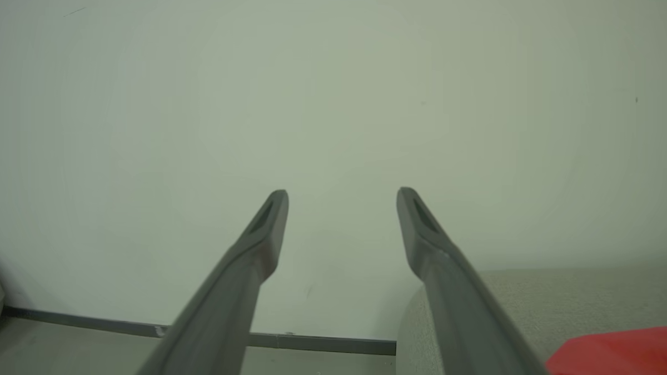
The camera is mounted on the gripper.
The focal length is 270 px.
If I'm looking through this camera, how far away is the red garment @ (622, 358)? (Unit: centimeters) 20.2 centimeters.
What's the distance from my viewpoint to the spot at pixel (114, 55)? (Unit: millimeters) 499 millimeters.
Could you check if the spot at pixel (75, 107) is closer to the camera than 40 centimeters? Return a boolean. False
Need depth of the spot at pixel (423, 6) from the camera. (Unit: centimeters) 40.2 centimeters.
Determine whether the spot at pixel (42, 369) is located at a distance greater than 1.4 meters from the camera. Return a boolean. False
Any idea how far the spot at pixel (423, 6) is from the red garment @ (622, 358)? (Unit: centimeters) 45.0 centimeters.
